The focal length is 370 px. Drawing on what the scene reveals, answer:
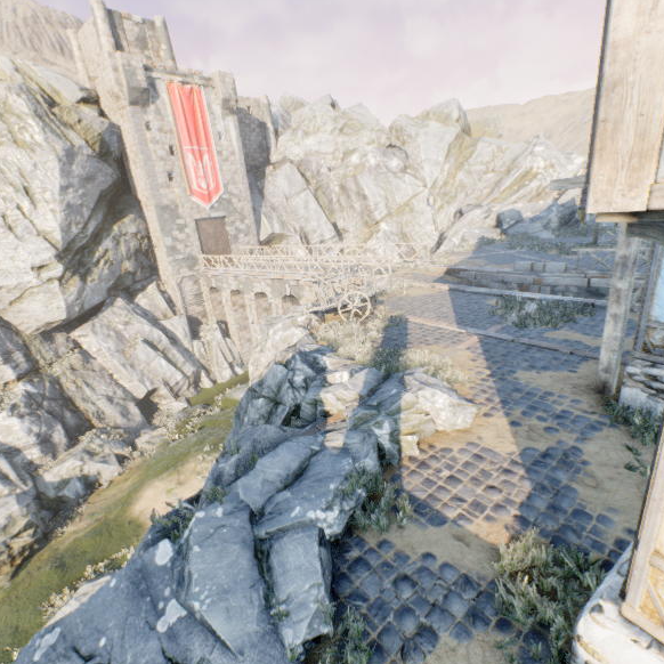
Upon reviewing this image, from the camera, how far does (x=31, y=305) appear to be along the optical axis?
21.9 meters

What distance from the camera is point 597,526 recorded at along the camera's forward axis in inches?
186

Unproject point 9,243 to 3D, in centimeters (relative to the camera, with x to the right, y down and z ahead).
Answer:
(-1881, -514, 2076)

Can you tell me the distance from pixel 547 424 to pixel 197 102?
105 ft

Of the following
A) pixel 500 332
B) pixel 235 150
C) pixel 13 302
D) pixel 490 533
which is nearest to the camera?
pixel 490 533

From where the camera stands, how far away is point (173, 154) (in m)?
27.7

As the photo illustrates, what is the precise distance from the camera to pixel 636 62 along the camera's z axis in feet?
6.06

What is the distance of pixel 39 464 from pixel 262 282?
1625 cm

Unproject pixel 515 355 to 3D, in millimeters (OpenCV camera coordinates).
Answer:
(4669, 604, 9475)

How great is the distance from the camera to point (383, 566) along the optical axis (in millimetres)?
4463

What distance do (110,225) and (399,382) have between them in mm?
26312

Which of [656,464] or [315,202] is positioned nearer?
[656,464]

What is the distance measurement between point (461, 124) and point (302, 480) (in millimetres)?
42744

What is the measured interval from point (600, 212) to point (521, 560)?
409 cm

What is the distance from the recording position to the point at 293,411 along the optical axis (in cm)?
913

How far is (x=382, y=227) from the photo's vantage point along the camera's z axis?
3626 cm

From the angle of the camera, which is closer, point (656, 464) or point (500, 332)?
point (656, 464)

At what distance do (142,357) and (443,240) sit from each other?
2719 cm

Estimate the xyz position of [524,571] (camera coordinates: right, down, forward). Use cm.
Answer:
(221, 276, 426)

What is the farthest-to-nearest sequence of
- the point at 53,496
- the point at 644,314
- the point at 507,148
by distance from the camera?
the point at 507,148
the point at 53,496
the point at 644,314

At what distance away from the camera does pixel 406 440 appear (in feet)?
20.8

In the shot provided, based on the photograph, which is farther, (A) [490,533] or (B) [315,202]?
(B) [315,202]

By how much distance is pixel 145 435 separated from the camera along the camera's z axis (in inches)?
850
